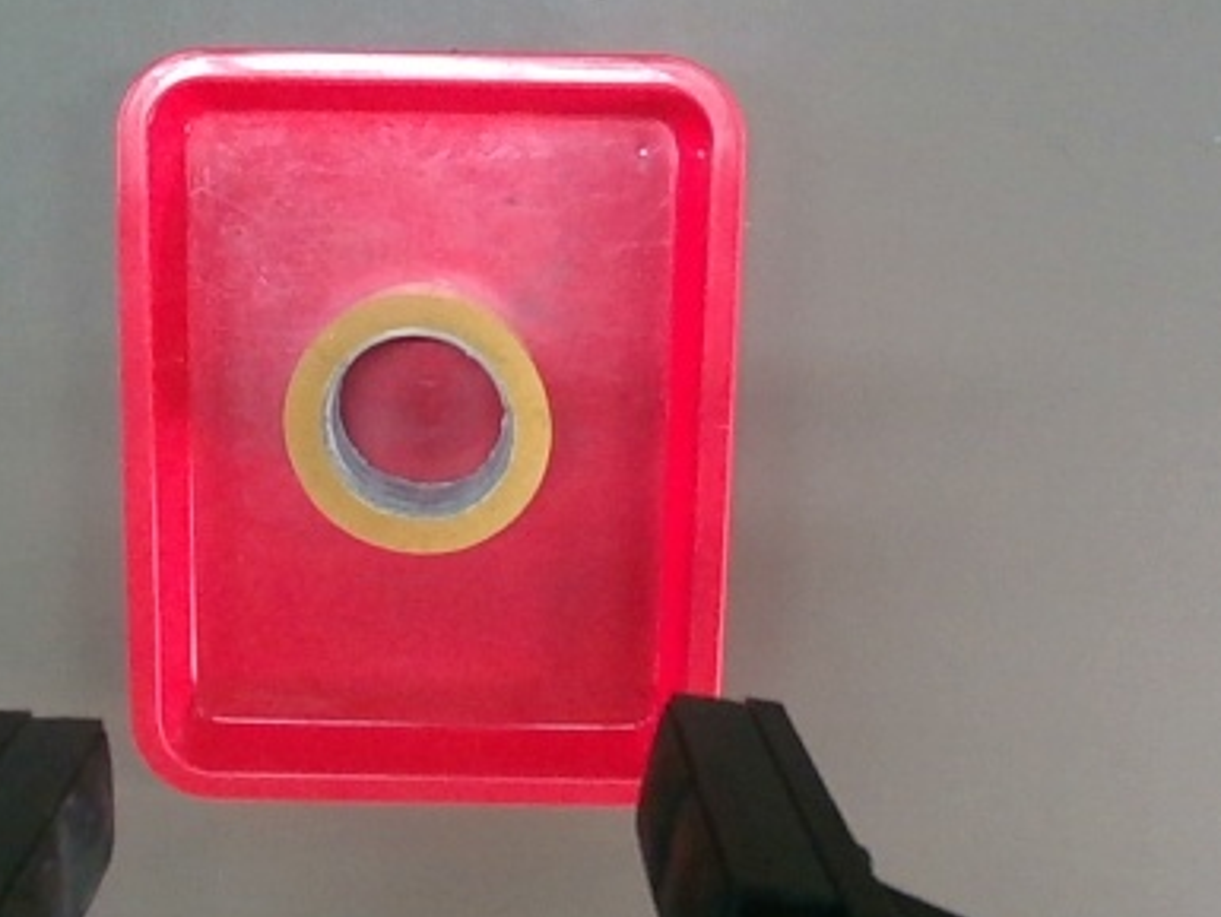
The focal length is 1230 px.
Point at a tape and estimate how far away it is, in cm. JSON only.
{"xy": [398, 512], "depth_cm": 52.2}
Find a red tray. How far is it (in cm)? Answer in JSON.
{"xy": [432, 287], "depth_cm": 55.2}
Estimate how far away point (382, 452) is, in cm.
56.3
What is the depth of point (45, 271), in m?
0.554
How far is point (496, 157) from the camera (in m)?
0.544
